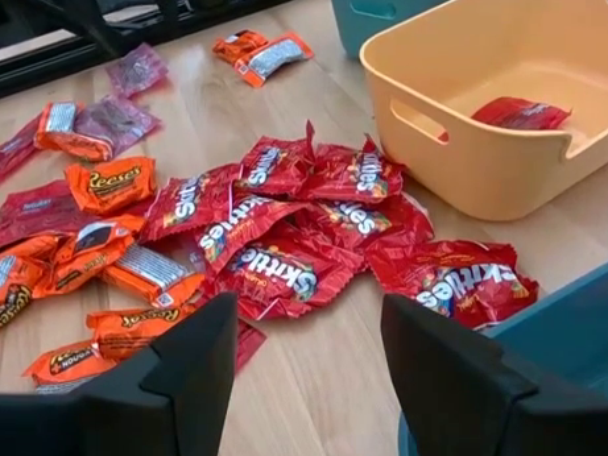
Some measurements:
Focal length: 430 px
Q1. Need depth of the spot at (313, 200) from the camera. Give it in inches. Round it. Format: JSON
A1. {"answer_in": 11}

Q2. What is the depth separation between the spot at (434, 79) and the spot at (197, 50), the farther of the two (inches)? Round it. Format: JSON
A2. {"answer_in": 7}

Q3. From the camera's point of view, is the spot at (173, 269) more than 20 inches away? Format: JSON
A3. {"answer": false}

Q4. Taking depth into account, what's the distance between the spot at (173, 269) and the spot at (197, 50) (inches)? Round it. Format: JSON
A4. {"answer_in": 14}

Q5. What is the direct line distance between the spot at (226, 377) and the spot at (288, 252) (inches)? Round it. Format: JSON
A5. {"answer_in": 7}

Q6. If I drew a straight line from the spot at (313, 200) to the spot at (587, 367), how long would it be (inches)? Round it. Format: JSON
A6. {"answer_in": 7}

